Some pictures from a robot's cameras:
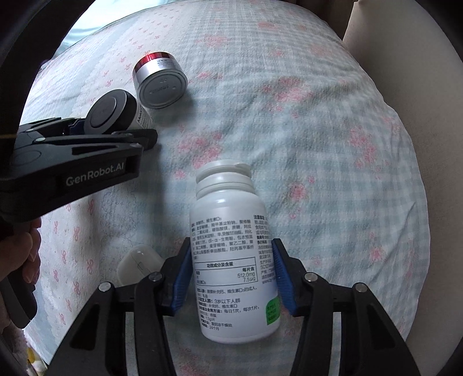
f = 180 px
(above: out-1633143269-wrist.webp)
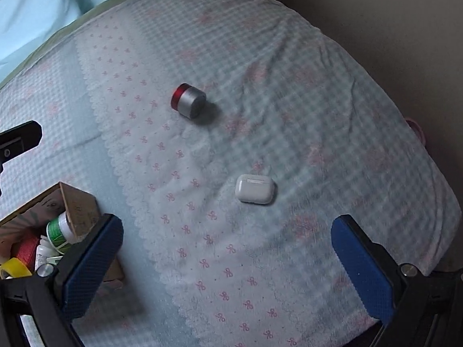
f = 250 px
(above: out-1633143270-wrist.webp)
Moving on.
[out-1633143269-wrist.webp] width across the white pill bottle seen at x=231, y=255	4.4cm
